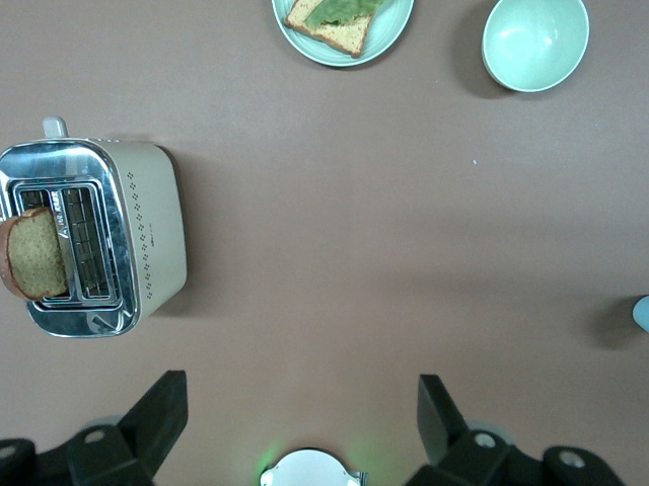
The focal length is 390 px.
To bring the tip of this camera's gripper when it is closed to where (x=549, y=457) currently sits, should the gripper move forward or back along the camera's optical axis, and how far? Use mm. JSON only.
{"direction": "back", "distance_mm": 64}

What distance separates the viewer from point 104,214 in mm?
467

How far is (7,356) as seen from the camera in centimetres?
71.9

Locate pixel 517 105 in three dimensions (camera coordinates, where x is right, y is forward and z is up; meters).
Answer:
(0.283, 0.581, 0.211)

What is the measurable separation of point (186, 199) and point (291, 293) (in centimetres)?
23.1

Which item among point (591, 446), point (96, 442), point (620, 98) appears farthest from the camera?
point (591, 446)

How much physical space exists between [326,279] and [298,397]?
0.229 metres

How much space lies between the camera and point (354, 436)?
0.723 m

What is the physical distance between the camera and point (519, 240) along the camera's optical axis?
626 mm

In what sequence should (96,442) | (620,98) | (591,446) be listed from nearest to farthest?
(96,442) < (620,98) < (591,446)

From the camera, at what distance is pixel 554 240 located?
2.044 feet

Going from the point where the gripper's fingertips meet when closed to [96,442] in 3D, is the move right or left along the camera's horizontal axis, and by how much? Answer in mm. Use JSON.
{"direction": "left", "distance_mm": 52}

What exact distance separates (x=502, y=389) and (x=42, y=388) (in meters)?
0.844

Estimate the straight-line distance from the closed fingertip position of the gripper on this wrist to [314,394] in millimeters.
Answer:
579

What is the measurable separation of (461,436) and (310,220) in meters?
0.536

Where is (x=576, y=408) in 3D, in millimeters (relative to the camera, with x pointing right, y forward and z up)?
(439, 688, -285)

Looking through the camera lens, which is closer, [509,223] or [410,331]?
[509,223]

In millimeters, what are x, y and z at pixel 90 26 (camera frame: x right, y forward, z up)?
(-356, 585, 332)

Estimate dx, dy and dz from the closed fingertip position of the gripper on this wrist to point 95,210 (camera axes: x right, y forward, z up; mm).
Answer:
(-267, 303, 107)

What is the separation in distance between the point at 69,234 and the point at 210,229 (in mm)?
210

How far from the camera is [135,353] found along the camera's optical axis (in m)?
0.706

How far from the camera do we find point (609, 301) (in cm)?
64.1

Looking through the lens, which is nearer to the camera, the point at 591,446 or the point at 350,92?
the point at 350,92

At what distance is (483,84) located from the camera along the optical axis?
1.892 ft

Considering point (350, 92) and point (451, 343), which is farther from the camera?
point (451, 343)

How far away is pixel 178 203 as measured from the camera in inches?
24.33

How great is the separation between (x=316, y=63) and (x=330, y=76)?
27 millimetres
